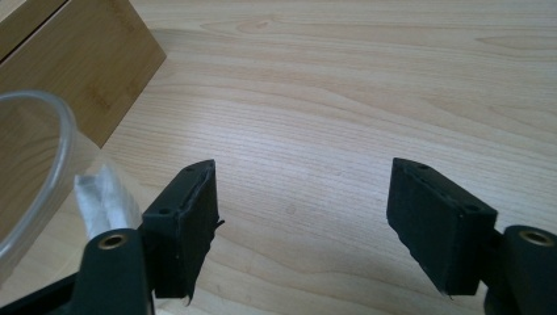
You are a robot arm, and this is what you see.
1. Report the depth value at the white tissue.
10.7 cm
